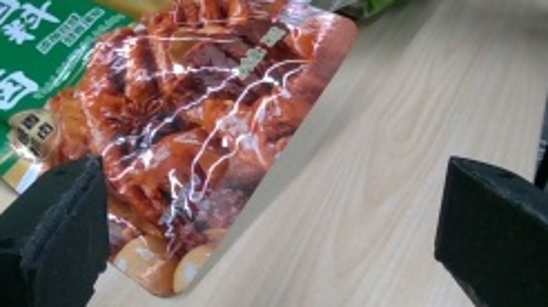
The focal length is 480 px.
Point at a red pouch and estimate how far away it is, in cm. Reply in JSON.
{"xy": [194, 112], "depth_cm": 21.0}
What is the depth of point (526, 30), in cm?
36.5
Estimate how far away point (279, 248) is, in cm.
19.9
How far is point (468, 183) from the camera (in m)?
0.088
